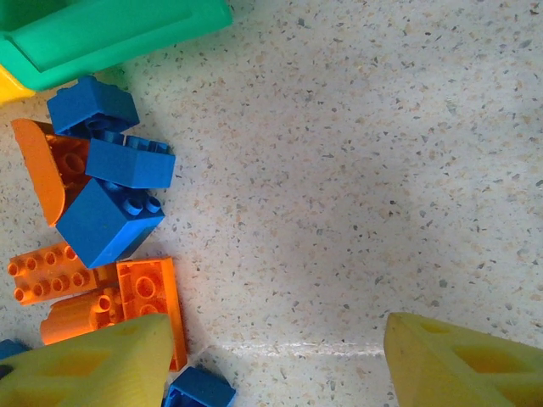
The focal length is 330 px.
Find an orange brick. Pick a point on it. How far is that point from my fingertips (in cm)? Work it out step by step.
Where the fingertips would meet: pixel (277, 330), depth ≈ 9.3 cm
Orange brick: pixel (47, 273), depth ≈ 19.7 cm
Forward = object depth - fingertip depth = 19.7 - 9.3 = 10.4 cm
Right of the fingertips ≈ -13.6 cm
Down from the fingertips ≈ 0.5 cm
Straight-line distance = √(forward² + right² + down²) = √(10.4² + (-13.6)² + 0.5²) = 17.1 cm
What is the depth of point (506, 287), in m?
0.15
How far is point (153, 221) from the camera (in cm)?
18.8
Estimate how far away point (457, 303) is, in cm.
15.3
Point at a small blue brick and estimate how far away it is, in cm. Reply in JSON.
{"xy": [89, 108], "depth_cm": 16.7}
